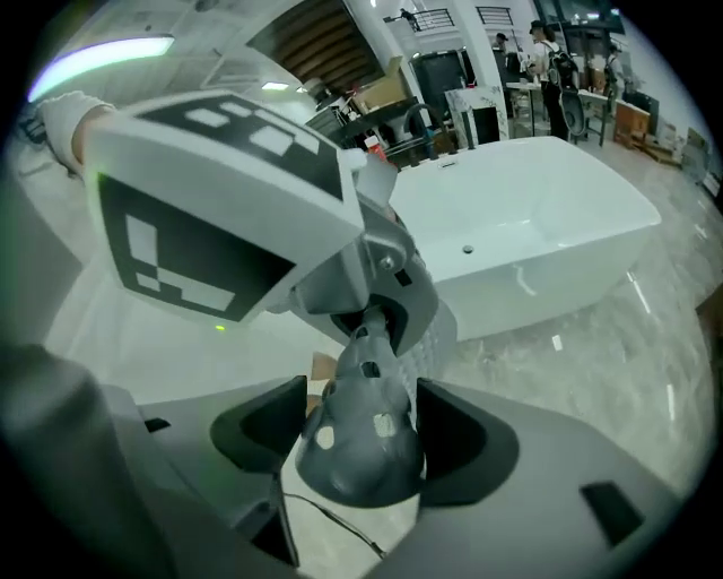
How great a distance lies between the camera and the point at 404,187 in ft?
2.45

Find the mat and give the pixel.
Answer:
(364,452)

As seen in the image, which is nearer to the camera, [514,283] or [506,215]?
[514,283]

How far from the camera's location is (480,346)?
0.72 m

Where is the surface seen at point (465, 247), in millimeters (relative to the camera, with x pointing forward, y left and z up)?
(836, -568, 261)

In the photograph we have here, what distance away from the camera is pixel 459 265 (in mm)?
838

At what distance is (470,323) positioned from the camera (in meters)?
0.62

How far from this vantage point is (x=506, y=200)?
685 millimetres

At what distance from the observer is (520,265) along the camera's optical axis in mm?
314

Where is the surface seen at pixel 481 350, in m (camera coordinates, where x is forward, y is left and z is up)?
(0.712, -0.582, -0.270)

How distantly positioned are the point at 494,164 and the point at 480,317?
719mm

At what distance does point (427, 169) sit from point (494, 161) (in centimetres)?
32.2

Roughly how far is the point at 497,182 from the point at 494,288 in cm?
66.3

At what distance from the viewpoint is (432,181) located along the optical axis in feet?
2.32

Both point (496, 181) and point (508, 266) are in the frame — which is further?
point (496, 181)

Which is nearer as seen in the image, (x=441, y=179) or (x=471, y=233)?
(x=441, y=179)

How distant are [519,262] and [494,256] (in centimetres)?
56.9

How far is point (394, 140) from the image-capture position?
5.533ft
